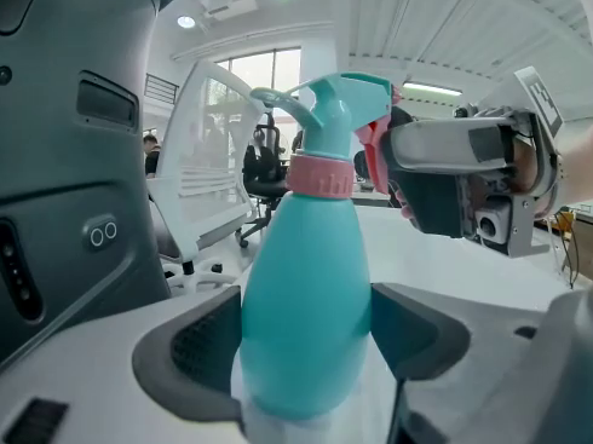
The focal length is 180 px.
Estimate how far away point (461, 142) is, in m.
0.07
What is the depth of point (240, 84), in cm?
50.0
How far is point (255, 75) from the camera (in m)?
4.63
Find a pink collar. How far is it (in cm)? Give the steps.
Position in the image: (320, 179)
Edge pixels: (288, 171), (352, 183)
Span in pixels = √((352 − 288)² + (183 − 171)²) = 65 px
Physical span ≈ 2.6 cm
Depth = focal length × physical span ÷ span in pixels = 180 × 2.6 ÷ 65 = 7.2 cm
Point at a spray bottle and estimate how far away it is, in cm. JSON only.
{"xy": [304, 257], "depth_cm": 6.4}
